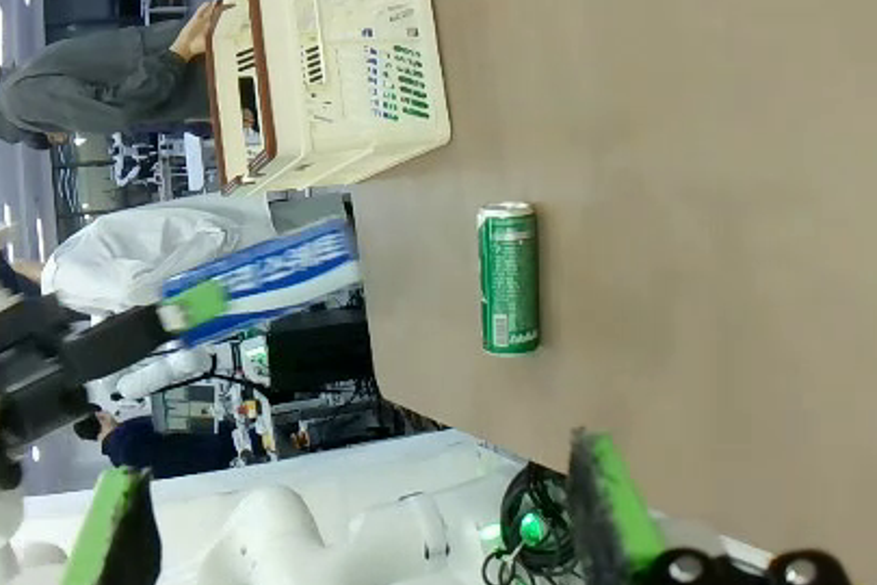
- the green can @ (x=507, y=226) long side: 13.1 centimeters
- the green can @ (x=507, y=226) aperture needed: 4.7 centimeters
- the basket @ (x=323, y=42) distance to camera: 79.1 centimeters
